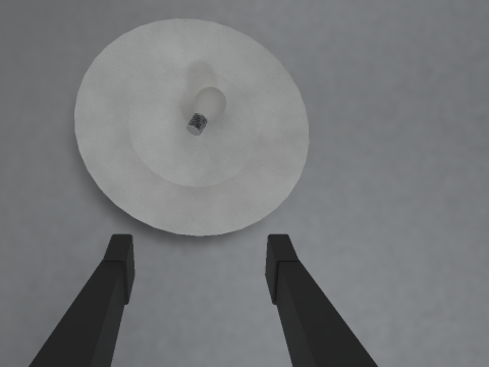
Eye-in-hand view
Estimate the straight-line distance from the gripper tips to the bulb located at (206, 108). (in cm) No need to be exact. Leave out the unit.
17
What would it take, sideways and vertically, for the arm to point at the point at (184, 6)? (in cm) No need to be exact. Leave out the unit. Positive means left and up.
1, 9
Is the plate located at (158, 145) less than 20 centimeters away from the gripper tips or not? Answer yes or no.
Yes.
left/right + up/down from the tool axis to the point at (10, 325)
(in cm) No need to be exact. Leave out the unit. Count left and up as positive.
12, -10
